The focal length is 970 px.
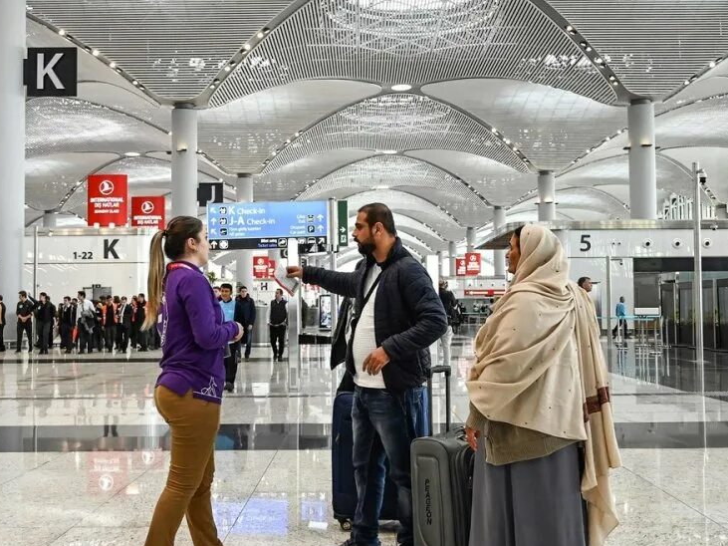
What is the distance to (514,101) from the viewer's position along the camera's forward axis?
38472mm

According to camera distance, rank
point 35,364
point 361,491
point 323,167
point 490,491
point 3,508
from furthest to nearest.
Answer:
point 323,167, point 35,364, point 3,508, point 361,491, point 490,491

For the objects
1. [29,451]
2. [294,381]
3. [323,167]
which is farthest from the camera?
[323,167]

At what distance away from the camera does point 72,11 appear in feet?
86.3

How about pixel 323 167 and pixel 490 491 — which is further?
pixel 323 167

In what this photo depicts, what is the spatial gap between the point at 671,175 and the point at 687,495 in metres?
53.7

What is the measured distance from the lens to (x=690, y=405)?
11.1 meters

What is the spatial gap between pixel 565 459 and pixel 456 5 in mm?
25823

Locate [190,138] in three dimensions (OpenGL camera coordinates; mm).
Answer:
(-6217, 4807, -34312)

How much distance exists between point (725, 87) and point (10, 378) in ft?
97.5

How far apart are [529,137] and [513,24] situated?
15.3m

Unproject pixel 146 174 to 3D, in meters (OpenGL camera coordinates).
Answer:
(-12.64, 5.71, -55.59)

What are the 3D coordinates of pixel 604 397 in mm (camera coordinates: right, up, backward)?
(906, -468, -3767)

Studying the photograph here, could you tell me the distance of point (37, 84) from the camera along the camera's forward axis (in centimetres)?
1804

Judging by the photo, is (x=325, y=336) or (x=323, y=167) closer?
(x=325, y=336)

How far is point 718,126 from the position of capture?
42871 mm

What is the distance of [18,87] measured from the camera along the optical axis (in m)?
18.2

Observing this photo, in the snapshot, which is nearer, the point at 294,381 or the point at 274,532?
the point at 274,532

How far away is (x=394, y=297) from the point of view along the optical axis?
4288 millimetres

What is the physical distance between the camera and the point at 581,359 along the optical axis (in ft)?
12.4

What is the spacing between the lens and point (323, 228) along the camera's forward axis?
878 inches

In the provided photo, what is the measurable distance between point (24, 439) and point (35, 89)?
11.7 metres

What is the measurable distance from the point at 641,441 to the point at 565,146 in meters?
38.6
